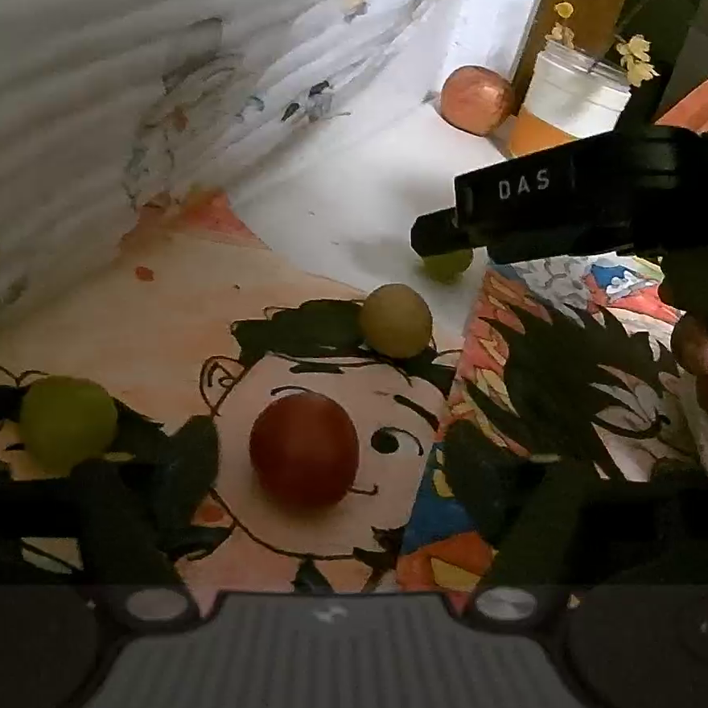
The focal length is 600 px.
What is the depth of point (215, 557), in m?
0.14
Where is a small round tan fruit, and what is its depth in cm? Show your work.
Position in the image: (395, 319)
Endpoints: (395, 283), (395, 358)
Size in pixels = 358 - 283 = 75 px
Actual size ~ 2.8 cm
Depth = focal length * actual size / size in pixels = 600 * 2.8 / 75 = 22.4 cm
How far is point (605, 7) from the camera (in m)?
0.48
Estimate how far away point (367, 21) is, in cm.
27.2
